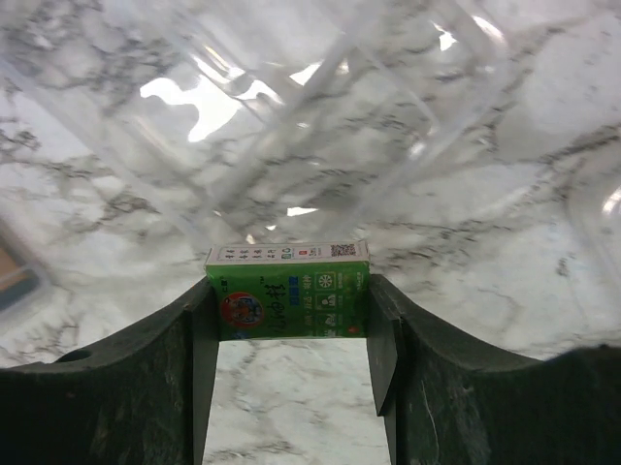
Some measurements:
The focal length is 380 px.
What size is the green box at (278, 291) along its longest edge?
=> It's 51 millimeters long.
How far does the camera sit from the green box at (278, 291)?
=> Roughly 128 millimeters from the viewpoint.
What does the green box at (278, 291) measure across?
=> roughly 33 millimeters
